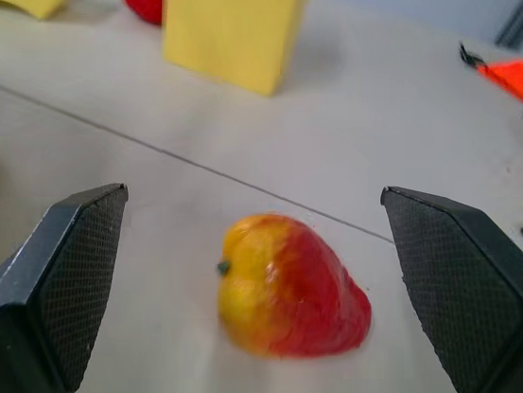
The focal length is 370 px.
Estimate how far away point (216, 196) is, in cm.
21.7
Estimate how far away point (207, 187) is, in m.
0.22
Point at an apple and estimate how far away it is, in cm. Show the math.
Location: (290, 287)
Opposite edges: (294, 219), (294, 357)
Size in pixels = 357 − 219 = 138 px
Physical size ≈ 5.5 cm
Distance = focal length × physical size ÷ size in pixels = 370 × 5.5 ÷ 138 = 14.7 cm
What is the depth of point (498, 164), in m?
0.29
